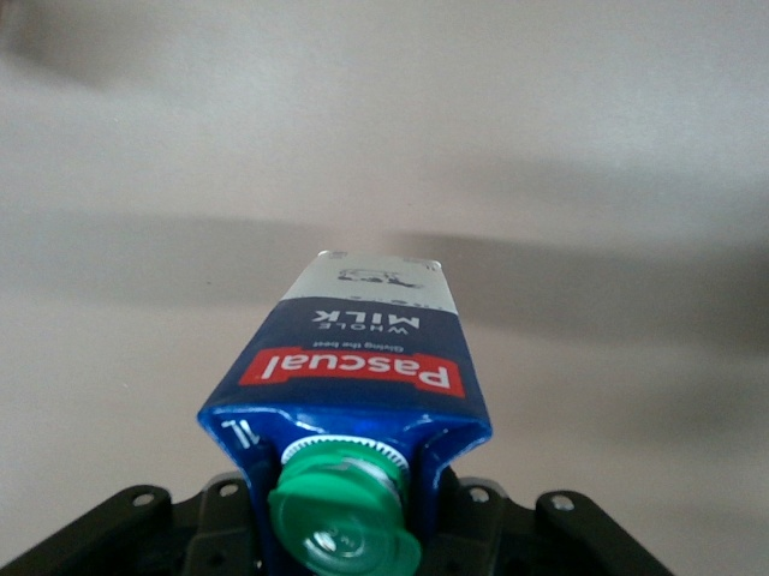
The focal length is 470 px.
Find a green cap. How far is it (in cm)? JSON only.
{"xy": [343, 517], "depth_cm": 10.3}
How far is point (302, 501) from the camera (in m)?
0.10
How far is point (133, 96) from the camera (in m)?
0.39
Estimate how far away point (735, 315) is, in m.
0.45
